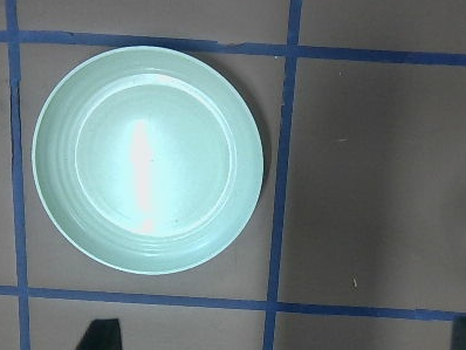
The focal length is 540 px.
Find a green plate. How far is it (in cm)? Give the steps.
Position in the image: (149, 158)
Edge pixels: (32, 160), (264, 160)
Apparent size = 264 - 32 = 232 px
Physical size: about 20.5 cm
Distance from the camera = focal length * physical size / apparent size = 540 * 20.5 / 232 = 47.7 cm
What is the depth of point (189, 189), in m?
0.492
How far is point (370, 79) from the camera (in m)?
0.475
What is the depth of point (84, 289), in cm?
51.3
